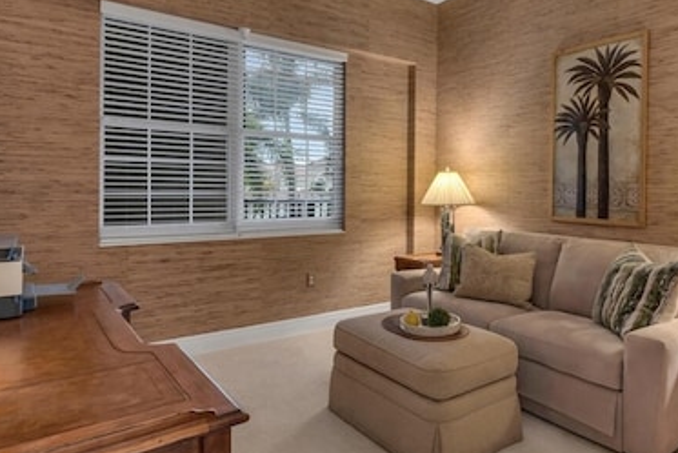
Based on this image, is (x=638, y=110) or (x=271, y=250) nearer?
(x=638, y=110)

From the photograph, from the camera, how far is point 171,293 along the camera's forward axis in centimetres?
380

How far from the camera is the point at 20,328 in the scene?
1.65m

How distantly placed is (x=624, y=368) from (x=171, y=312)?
301 centimetres

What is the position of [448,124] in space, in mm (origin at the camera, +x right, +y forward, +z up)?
(1098, 4762, 1010)

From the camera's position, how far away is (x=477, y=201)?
4.46m

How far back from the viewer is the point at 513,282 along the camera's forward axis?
3.19m

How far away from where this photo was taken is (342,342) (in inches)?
106

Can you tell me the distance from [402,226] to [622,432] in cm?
294

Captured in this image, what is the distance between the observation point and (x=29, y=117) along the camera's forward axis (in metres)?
3.34

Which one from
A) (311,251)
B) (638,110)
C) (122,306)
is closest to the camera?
(122,306)

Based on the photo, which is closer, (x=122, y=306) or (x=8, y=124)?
(x=122, y=306)

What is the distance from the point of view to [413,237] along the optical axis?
4888 mm

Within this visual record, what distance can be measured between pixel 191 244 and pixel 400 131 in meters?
2.23

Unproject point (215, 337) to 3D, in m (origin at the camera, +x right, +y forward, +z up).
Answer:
(-0.92, 3.95, -0.85)

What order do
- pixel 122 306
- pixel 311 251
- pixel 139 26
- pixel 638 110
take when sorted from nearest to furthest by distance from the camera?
pixel 122 306
pixel 638 110
pixel 139 26
pixel 311 251

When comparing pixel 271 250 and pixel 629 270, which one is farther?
pixel 271 250

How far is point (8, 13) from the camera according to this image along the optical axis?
10.7ft

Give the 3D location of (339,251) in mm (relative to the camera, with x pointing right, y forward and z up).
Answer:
(26, 4532, -228)

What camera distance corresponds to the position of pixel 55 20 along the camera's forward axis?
3.38 m

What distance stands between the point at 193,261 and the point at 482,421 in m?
2.46

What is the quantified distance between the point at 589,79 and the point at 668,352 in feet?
7.02

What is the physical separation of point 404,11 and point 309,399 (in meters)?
3.59
